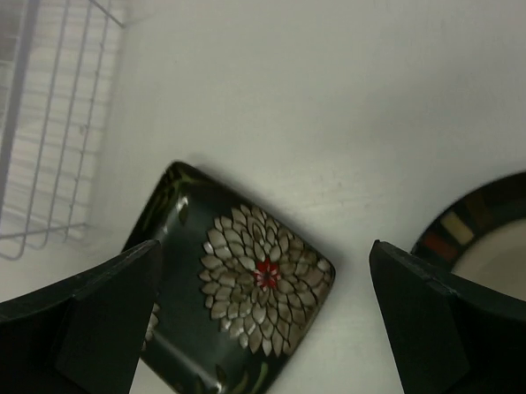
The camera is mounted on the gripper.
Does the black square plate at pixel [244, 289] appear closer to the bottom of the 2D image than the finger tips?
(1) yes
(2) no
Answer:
1
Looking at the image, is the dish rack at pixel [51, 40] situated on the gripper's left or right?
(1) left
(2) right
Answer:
1
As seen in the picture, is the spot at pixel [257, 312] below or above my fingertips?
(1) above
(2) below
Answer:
2
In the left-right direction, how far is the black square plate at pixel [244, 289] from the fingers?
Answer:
left: 1.8 centimetres
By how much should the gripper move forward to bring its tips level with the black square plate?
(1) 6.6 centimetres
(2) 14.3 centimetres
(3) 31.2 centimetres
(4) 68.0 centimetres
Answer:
1
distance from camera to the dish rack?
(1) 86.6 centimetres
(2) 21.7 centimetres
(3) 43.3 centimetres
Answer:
3
